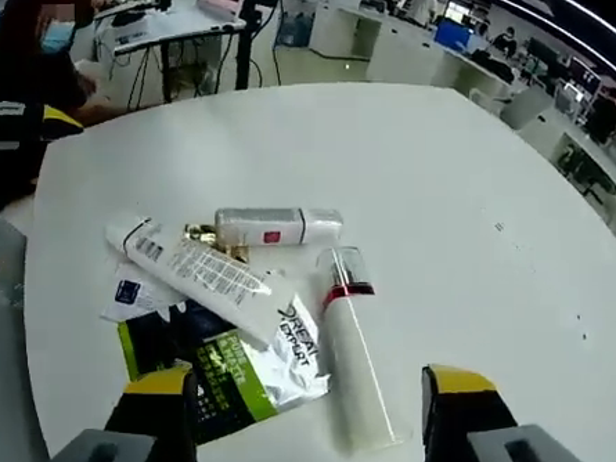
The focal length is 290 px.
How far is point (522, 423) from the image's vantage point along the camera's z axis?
0.185 meters

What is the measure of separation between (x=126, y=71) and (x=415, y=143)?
5.537 ft

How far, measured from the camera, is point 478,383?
3.12 inches

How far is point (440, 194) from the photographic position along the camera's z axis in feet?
1.310

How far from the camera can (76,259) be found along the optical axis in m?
0.233

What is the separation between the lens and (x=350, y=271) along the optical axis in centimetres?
23.9

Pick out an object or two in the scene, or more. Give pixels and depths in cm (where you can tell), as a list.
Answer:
- red band (349, 291)
- long white tube (202, 275): 22.4 cm
- small gold-capped bottle (273, 228): 26.9 cm
- green-black sachet (219, 378): 19.0 cm

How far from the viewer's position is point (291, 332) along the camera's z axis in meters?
0.228

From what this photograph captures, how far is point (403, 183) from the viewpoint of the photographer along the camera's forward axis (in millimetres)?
398

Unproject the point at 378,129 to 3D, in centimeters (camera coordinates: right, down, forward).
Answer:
(12.8, -18.6, 50.0)

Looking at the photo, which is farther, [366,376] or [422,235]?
[422,235]

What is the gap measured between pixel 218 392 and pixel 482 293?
29.1 cm

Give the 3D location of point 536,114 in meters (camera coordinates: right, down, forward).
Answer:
(1.368, -0.722, 1.260)

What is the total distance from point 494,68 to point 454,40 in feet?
1.525

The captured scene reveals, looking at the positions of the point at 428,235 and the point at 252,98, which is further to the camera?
the point at 252,98

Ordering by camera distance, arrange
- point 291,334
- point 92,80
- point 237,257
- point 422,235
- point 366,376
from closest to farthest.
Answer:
point 366,376 → point 291,334 → point 237,257 → point 422,235 → point 92,80

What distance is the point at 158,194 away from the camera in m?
0.309

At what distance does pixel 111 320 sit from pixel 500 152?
0.787m
